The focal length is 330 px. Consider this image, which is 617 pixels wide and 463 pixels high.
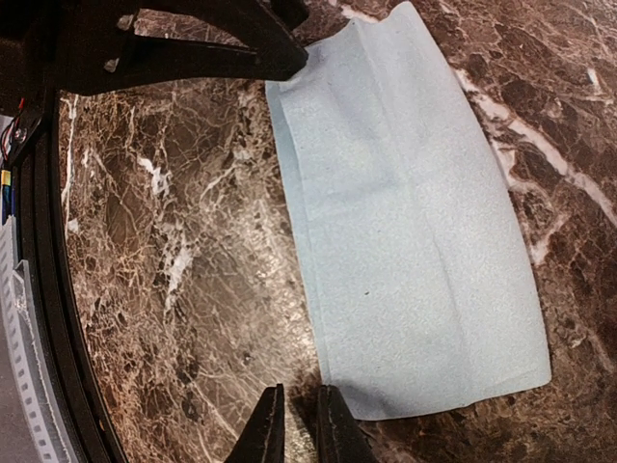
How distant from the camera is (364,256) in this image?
0.099 m

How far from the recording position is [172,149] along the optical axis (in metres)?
0.138

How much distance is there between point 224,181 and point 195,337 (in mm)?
61

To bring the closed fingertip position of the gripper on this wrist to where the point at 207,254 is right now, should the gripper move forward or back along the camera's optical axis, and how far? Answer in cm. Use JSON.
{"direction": "forward", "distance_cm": 2.8}

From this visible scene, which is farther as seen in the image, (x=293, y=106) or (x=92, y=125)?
(x=92, y=125)

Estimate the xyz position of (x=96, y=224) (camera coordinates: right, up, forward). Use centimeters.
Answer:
(-10.7, 0.4, 15.3)

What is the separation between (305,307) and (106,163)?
0.441 feet

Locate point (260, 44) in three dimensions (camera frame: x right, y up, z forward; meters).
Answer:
(-0.012, 0.059, 0.092)

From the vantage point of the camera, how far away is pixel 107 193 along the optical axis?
0.500ft

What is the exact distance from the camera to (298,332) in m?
0.104

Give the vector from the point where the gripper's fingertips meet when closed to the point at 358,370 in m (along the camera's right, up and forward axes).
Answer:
(0.018, 0.009, 0.001)

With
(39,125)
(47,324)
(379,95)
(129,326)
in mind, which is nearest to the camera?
(379,95)

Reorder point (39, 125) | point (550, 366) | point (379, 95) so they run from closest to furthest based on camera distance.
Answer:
point (550, 366) → point (379, 95) → point (39, 125)

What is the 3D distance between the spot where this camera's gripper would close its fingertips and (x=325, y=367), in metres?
0.013

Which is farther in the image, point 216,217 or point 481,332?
point 216,217

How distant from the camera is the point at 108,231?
0.148 m

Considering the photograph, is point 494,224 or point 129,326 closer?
point 494,224

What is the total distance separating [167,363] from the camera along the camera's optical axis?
12.2 cm

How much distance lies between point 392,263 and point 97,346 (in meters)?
0.147

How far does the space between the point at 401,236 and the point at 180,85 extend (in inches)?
4.90

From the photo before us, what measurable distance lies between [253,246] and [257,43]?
68 millimetres

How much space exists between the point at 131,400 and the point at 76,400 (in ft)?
0.186

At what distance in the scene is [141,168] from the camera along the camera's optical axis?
5.68 inches

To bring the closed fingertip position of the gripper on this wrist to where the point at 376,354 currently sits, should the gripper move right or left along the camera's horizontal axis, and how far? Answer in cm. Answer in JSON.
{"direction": "right", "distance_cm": 2.3}

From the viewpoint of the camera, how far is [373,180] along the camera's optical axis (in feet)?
0.333

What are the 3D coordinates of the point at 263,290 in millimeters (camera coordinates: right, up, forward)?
(-12, -20, 111)

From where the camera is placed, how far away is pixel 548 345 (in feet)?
0.245
